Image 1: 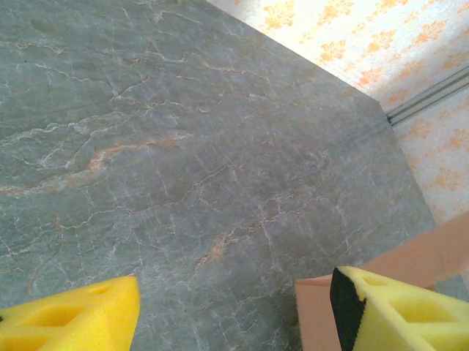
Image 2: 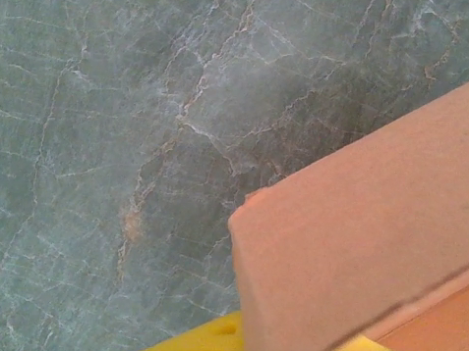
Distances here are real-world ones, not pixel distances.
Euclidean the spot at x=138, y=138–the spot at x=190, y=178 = 3.5 cm
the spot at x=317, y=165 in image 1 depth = 39.0 cm
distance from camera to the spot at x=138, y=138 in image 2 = 20.8 cm
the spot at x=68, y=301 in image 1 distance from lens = 7.2 cm
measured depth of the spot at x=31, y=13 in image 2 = 19.9 cm
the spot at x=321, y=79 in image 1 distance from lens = 53.4 cm
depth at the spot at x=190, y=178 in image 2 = 21.2 cm
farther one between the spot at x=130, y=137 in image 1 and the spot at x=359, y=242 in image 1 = The spot at x=359, y=242 in image 1
